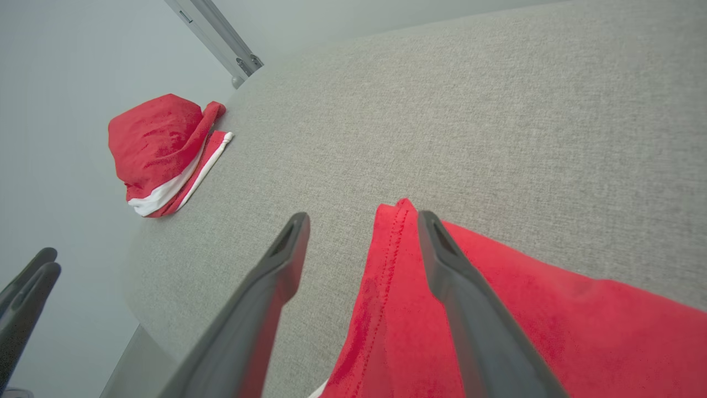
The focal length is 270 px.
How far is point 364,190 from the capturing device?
0.789 feet

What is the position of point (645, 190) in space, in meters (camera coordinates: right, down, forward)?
(0.167, -0.004, 0.149)

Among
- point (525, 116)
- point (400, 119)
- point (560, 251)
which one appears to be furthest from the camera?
point (400, 119)

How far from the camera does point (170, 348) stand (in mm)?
295

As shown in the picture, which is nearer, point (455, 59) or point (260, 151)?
point (455, 59)

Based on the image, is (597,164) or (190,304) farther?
(190,304)

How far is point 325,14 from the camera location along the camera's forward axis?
717mm

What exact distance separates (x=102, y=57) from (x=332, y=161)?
2.392 ft

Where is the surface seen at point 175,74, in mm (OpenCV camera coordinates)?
(-502, -348, 754)

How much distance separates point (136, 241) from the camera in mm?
421

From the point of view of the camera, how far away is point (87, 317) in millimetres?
663

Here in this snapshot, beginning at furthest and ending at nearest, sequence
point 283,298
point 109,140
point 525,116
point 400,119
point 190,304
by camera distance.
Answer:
point 109,140, point 190,304, point 400,119, point 525,116, point 283,298

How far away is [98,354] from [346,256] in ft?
2.973

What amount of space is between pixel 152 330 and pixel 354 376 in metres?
0.304

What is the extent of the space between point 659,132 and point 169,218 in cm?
51.7

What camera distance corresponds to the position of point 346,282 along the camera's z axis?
0.209m

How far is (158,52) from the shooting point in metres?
0.712

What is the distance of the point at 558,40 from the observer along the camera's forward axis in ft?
0.769

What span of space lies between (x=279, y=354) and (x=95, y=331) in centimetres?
80.6

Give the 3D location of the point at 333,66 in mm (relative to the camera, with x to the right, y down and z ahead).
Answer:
(-28, -189, 389)

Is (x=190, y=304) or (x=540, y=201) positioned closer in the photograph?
(x=540, y=201)

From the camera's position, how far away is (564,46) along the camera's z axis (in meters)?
0.226

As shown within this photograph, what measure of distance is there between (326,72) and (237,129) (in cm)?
16.3
